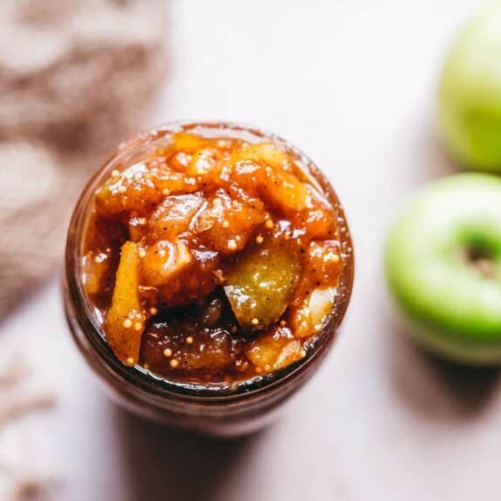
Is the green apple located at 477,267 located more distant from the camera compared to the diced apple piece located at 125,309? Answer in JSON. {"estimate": true}
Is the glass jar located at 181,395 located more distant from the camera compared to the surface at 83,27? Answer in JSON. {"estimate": false}
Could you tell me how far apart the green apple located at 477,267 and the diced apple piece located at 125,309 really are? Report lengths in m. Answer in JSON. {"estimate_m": 0.165}
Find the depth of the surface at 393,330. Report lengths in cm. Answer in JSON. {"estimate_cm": 45.8}
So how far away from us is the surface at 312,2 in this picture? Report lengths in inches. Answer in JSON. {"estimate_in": 18.4}
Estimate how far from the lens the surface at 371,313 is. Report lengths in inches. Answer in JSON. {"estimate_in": 18.0}
